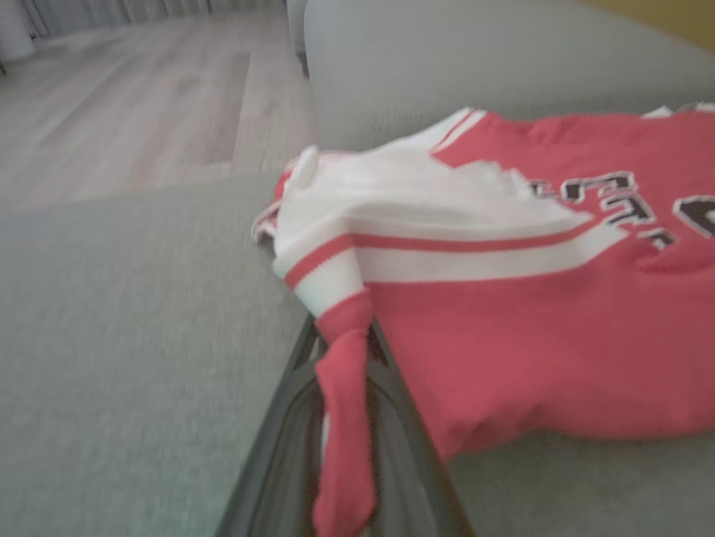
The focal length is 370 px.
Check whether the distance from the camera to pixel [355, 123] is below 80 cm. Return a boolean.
True
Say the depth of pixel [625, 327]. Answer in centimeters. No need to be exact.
12 cm
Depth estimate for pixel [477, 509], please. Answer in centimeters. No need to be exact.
10 cm
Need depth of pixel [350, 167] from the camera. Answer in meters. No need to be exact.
0.18 m
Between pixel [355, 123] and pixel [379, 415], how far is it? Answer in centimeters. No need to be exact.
44 cm
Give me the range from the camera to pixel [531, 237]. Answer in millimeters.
142 mm
